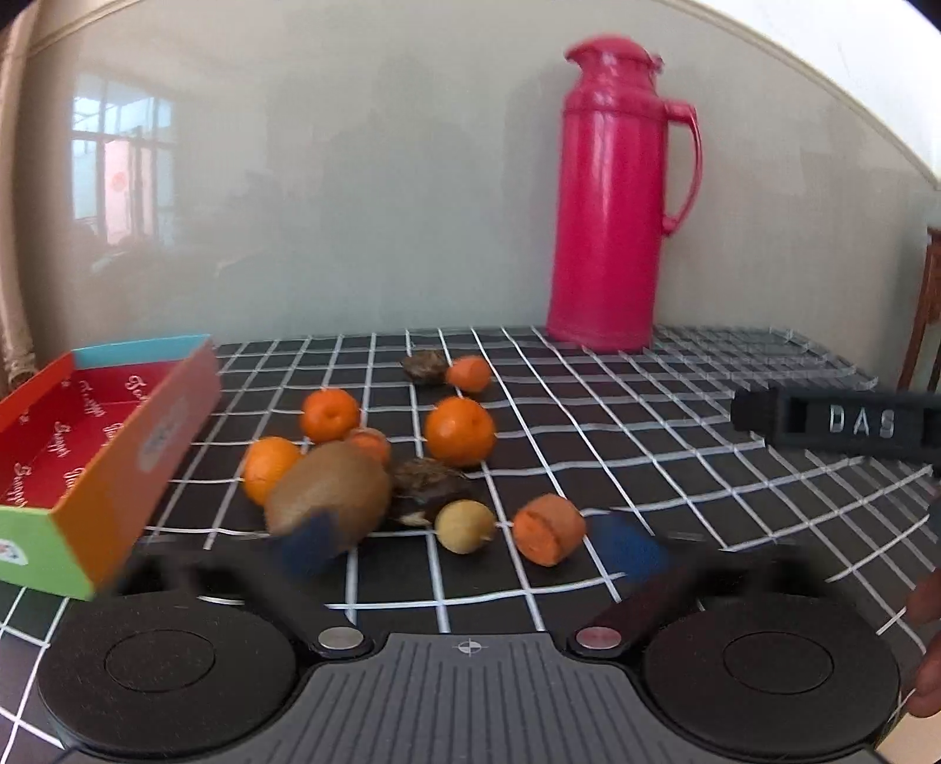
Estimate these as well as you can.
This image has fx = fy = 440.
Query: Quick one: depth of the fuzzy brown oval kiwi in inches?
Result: 7.3 in
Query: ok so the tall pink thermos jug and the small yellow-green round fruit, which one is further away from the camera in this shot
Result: the tall pink thermos jug
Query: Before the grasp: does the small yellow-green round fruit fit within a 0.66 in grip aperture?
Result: no
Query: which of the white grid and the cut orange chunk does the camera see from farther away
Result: the white grid
